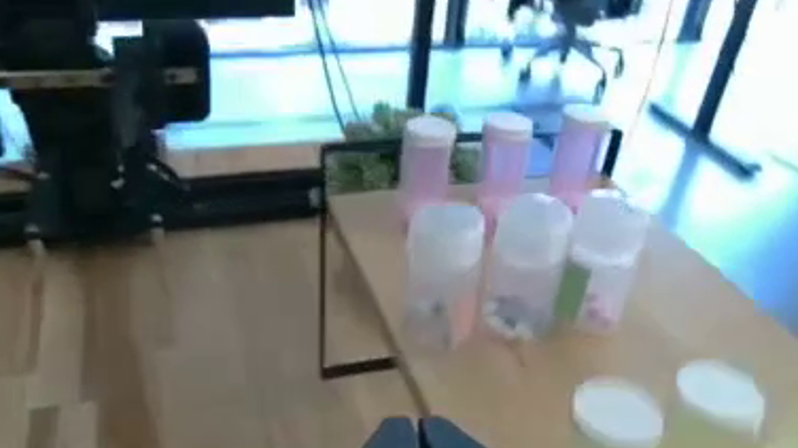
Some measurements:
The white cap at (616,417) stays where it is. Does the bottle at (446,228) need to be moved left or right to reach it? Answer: right
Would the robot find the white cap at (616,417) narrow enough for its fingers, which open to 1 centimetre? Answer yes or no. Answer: No.
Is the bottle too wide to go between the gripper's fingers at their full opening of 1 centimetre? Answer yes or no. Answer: Yes.
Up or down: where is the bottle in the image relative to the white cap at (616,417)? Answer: up
